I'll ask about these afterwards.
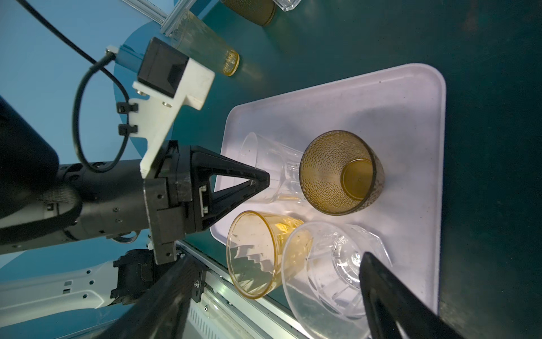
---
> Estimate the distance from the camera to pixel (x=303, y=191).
around 19.2 cm
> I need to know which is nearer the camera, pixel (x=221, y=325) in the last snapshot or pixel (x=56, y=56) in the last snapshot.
pixel (x=221, y=325) in the last snapshot
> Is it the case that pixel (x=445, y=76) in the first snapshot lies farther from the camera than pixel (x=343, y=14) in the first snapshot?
no
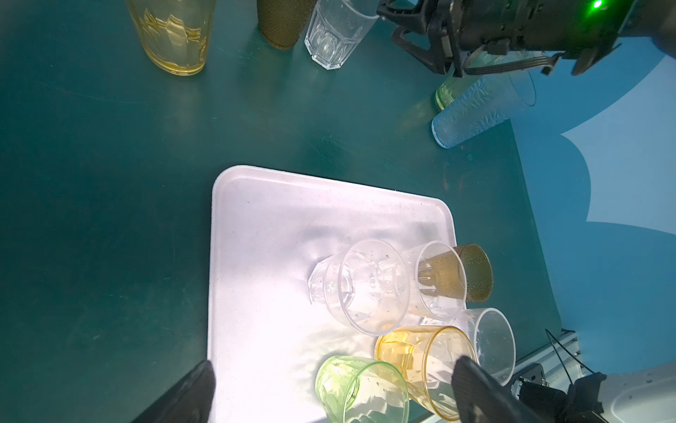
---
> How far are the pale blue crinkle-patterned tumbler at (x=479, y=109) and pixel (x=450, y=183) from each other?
around 12.2 cm
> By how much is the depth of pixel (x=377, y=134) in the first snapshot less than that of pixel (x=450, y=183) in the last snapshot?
22.6 cm
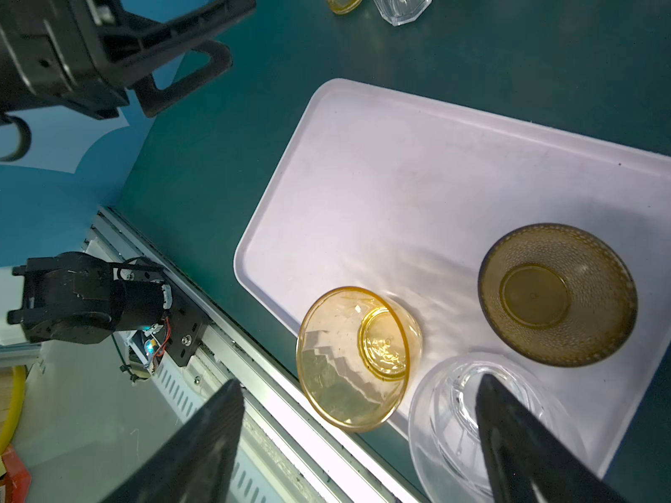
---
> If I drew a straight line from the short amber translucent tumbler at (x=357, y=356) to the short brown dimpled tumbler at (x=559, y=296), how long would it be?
around 17.3 cm
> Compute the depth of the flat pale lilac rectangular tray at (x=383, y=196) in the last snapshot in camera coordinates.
around 29.8 cm
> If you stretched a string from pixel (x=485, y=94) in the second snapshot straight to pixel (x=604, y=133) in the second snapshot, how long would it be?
around 41.4 cm
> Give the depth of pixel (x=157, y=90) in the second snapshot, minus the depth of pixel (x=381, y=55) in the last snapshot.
-9.2 cm
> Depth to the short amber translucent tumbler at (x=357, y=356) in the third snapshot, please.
around 27.1 cm
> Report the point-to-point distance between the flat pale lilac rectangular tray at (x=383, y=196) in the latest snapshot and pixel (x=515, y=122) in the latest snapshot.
around 13.7 cm
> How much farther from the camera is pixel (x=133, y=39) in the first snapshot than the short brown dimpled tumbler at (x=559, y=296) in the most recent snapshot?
46.5 cm
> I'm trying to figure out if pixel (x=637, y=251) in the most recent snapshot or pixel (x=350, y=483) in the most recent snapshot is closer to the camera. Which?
pixel (x=637, y=251) in the most recent snapshot
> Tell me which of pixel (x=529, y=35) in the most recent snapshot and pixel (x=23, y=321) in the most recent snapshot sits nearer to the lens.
pixel (x=529, y=35) in the most recent snapshot
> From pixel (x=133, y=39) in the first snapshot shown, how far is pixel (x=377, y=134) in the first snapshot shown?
around 84.8 cm
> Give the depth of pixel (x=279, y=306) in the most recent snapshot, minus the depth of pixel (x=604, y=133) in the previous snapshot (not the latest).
-19.6 cm
